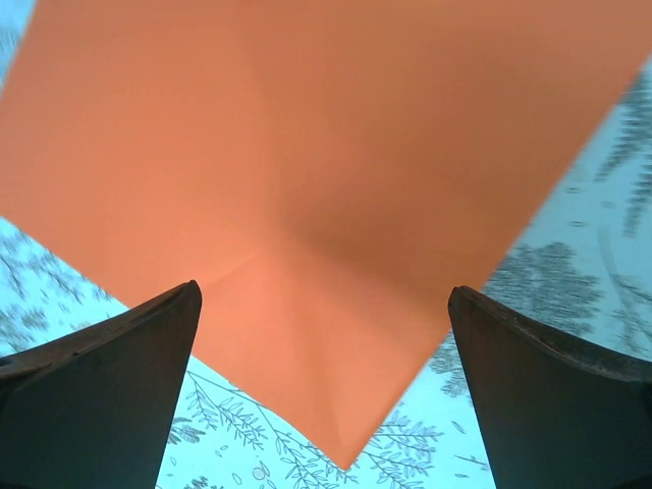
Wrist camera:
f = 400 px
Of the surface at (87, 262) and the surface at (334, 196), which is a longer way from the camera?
My answer is the surface at (87, 262).
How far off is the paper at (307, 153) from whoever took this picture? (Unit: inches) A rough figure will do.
About 8 inches.
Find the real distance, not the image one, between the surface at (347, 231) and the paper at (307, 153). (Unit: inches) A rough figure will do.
Around 2 inches.
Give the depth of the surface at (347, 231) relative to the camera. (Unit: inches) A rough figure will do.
8 inches from the camera.
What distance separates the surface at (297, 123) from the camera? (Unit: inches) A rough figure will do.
Somewhere near 8 inches.
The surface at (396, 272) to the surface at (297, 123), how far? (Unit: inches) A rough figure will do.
About 4 inches.
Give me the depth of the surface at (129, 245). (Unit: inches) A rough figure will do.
Roughly 9 inches.
